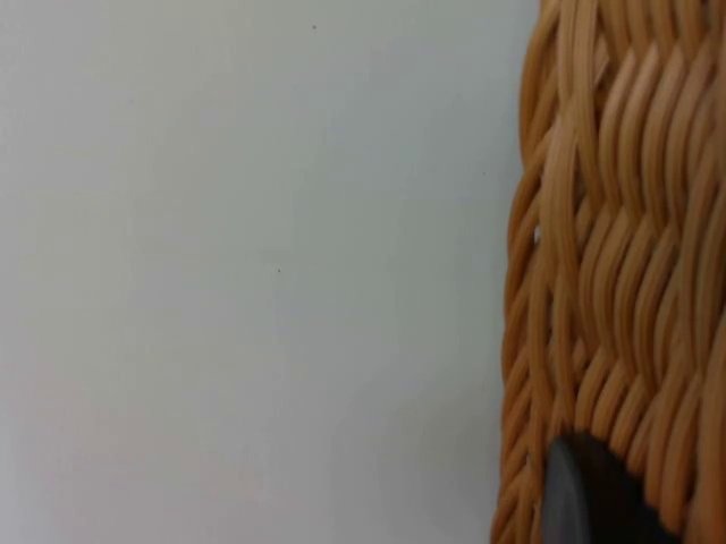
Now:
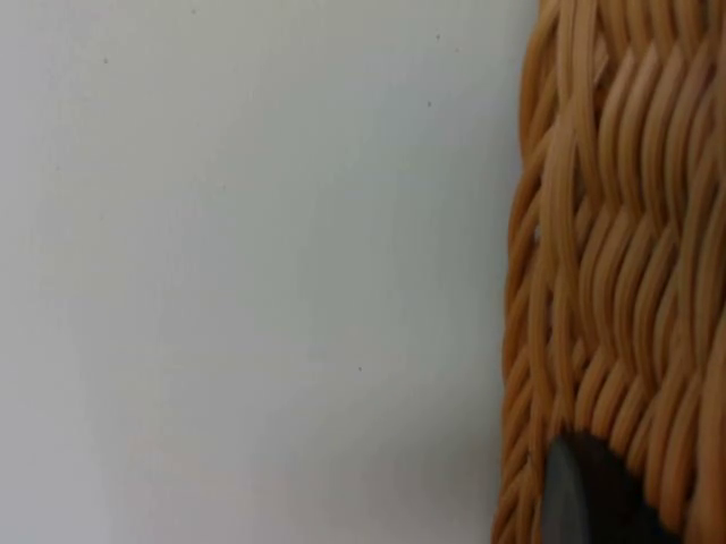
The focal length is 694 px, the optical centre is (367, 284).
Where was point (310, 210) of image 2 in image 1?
[209, 123]
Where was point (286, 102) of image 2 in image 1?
[175, 27]
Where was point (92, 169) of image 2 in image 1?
[7, 87]
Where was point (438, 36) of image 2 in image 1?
out of view
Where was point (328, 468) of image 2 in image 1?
[256, 365]
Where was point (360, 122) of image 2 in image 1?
[246, 44]
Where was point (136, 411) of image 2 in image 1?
[68, 305]
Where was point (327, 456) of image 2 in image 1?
[253, 353]
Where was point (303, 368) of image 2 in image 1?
[220, 270]
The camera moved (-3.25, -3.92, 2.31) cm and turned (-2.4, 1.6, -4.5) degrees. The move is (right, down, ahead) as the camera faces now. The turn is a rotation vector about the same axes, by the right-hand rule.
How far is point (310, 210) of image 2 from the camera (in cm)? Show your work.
Same point in image 1: (209, 123)
Lens distortion: small
With the camera's turn undone = (209, 123) rotated by (2.4, -1.6, 4.5) degrees = (201, 78)
Parallax in y = 78 - 210 = -132 px
Pixels from centre = 78 - 284 = -206 px
Depth = (focal length * move down - pixels from centre * move ahead) / parallax = (694 * (-3.92) - (-206) * 2.31) / (-132) = (-2720.48 - (-475.86)) / (-132) = -2244.62 / (-132) = 17.0 cm
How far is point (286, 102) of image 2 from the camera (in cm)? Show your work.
Same point in image 1: (175, 27)
Lens distortion: small
With the camera's turn undone = (175, 27) rotated by (2.4, -1.6, 4.5) degrees = (173, -24)
Parallax in y = -24 - 102 = -126 px
Pixels from centre = -24 - 284 = -308 px
Depth = (focal length * move down - pixels from centre * move ahead) / parallax = (694 * (-3.92) - (-308) * 2.31) / (-126) = (-2720.48 - (-711.48)) / (-126) = -2009 / (-126) = 15.9 cm
